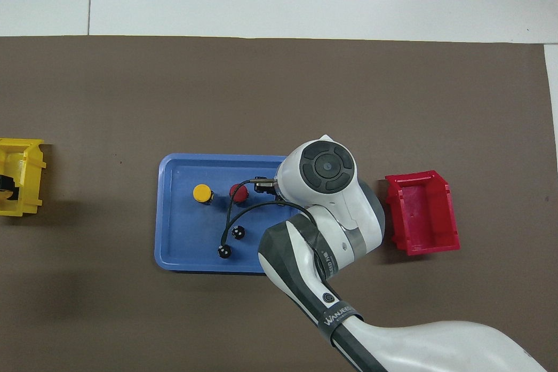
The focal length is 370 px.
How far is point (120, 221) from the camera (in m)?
0.850
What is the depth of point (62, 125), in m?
0.876
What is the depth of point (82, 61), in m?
0.889
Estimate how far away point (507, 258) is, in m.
0.841
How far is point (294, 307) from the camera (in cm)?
82.6
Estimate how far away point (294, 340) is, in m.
0.818
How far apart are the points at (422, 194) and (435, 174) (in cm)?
5.1
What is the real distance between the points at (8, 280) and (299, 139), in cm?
74.9
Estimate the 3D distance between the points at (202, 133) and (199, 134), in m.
0.007
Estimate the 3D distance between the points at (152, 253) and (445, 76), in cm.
81.8
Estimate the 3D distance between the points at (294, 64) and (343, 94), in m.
0.140
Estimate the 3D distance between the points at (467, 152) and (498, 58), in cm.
24.3
